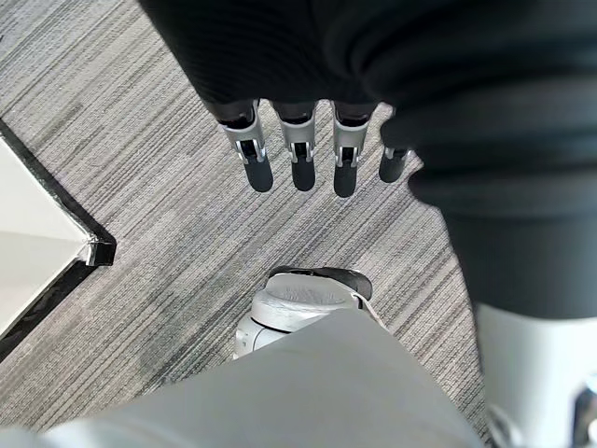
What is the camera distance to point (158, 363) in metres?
0.477

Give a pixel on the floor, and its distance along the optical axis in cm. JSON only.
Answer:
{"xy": [141, 187], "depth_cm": 50.8}

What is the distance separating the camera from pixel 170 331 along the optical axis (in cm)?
48.4

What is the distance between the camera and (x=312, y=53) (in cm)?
6.6

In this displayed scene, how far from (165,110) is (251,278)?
346mm

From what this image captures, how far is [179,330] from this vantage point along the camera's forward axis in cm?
48.4

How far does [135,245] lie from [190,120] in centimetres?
24.3

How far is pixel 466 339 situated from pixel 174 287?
0.503m

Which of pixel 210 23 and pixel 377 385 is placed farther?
pixel 377 385

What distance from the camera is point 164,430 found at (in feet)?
0.396

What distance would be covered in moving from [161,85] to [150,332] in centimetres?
44.5

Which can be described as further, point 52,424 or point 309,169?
point 52,424

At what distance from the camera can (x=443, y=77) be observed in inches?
2.02

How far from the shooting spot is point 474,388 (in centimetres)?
46.2

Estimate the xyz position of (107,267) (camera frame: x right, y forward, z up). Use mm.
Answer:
(-347, 494, -61)

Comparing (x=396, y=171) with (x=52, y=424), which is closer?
(x=396, y=171)

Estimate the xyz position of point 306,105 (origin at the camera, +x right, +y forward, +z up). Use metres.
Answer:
(0.000, 0.126, 0.056)

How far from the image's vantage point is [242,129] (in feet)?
0.432
